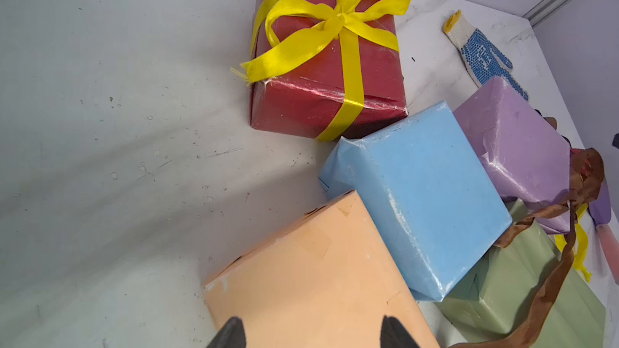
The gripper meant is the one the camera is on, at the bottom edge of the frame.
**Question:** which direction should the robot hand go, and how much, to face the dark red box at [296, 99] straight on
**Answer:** left: 16 millimeters, up: 53 millimeters

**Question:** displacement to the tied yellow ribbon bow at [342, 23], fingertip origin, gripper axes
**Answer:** right: 21 millimeters, up: 105 millimeters, forward: 185 millimeters

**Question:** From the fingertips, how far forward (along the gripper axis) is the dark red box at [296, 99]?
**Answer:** 149 millimeters

